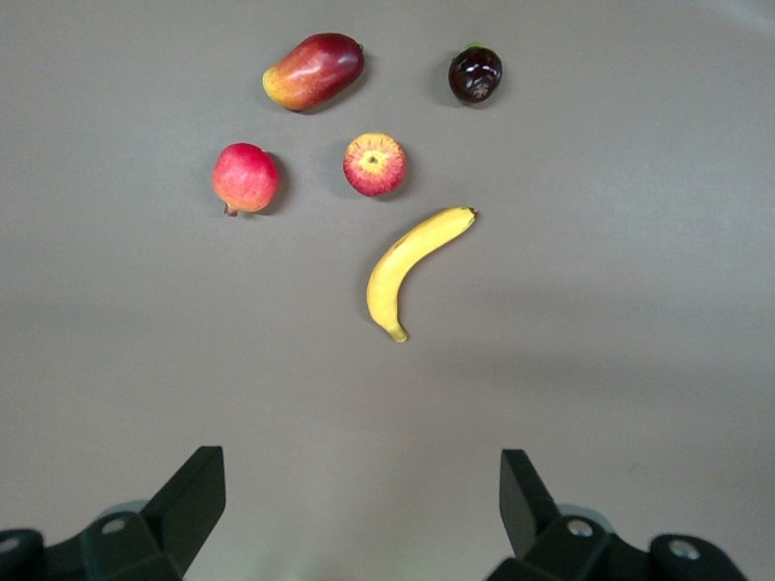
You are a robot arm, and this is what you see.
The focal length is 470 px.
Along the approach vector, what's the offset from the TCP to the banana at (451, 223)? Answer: About 41.4 centimeters.
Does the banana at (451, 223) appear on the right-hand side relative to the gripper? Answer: Yes.
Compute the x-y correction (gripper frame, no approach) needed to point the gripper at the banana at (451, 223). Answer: 8.1 centimeters right and 11.4 centimeters up.
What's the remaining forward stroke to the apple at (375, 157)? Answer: About 38.5 centimeters.
